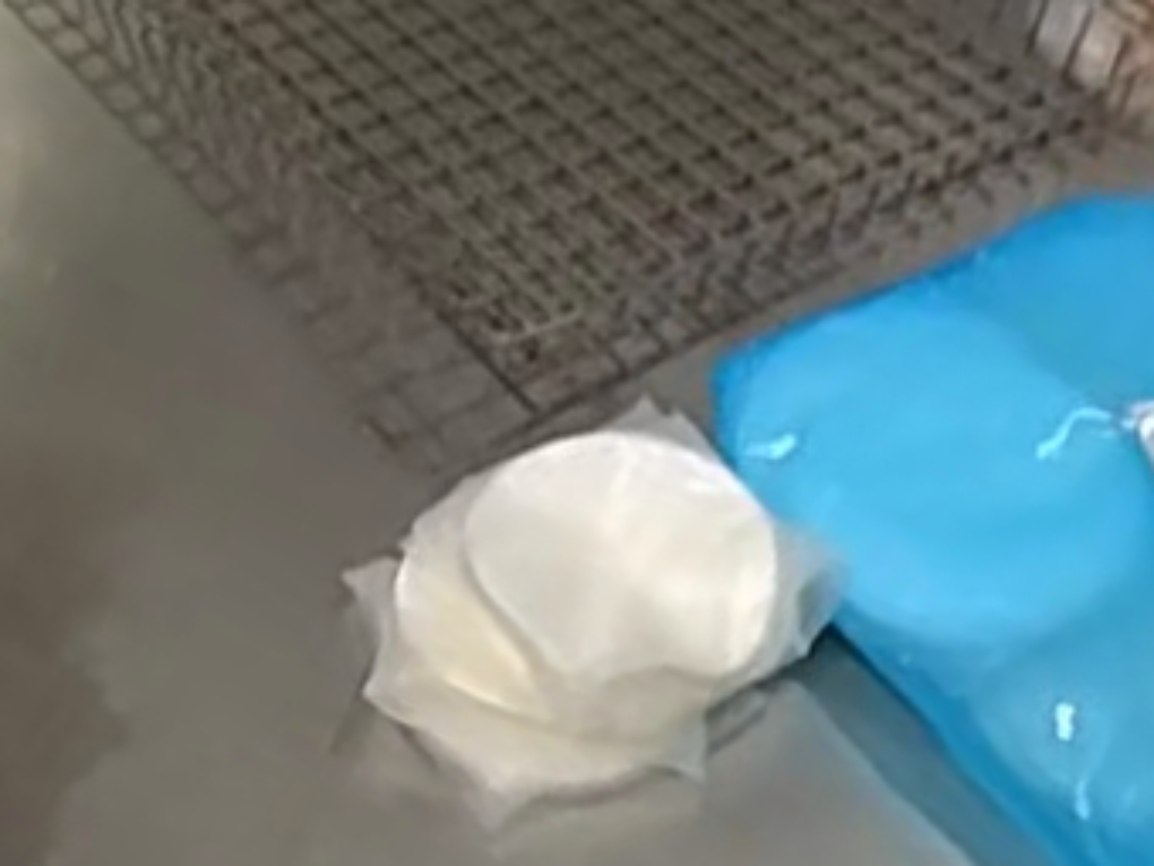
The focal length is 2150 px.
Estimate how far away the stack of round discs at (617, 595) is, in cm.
85.0
